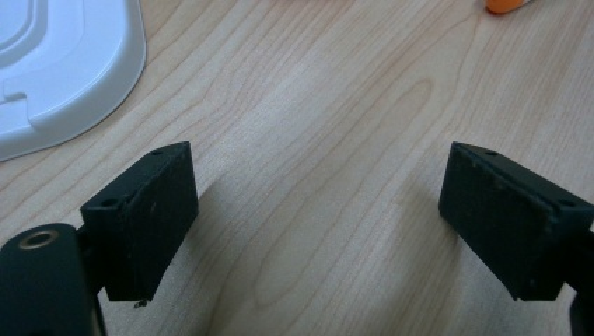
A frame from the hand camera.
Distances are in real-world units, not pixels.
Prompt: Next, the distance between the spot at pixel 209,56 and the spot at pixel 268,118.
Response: 1.6 inches

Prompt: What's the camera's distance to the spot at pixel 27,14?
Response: 4.8 inches

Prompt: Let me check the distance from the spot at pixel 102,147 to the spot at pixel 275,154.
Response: 2.4 inches

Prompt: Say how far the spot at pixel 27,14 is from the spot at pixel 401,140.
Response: 6.2 inches

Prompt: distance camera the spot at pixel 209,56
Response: 5.0 inches

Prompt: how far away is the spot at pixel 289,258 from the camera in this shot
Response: 3.7 inches

